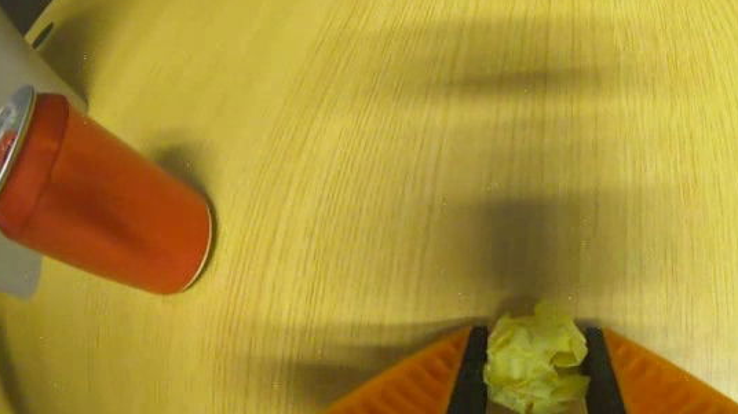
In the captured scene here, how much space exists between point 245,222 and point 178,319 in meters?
0.066

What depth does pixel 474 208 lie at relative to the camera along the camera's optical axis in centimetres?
16.5

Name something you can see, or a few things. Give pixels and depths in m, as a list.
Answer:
- crumpled paper [533,362]: 0.116 m

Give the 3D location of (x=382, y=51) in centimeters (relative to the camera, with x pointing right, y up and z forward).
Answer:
(0.3, 8.9, 21.2)

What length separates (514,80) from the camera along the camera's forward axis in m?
0.180

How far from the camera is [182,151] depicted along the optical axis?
0.234m

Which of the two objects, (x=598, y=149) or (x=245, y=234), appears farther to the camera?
(x=245, y=234)

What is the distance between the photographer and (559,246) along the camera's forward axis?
14.7 centimetres

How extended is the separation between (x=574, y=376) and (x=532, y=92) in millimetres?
132

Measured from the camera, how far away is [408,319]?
158 millimetres

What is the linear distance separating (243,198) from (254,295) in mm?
51

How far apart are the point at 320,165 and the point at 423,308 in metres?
0.084

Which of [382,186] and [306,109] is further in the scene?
[306,109]

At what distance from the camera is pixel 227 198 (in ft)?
0.683

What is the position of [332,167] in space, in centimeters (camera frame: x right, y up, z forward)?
(-1.6, 1.9, 19.4)

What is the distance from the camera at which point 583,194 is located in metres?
0.151

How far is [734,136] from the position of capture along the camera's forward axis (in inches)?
5.25
